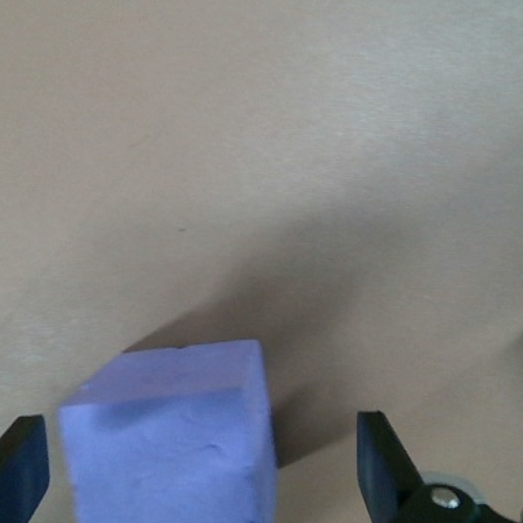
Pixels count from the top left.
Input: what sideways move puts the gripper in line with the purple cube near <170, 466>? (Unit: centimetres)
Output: 1.0 cm to the left.
